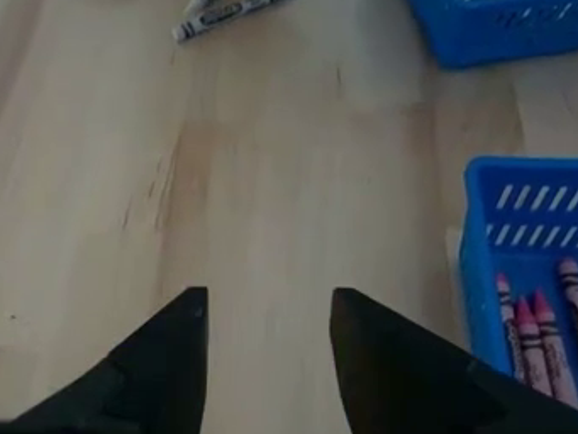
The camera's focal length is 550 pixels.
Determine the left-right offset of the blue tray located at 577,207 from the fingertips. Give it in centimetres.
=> 13.7 cm right
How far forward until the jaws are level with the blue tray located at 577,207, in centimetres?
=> 12.0 cm
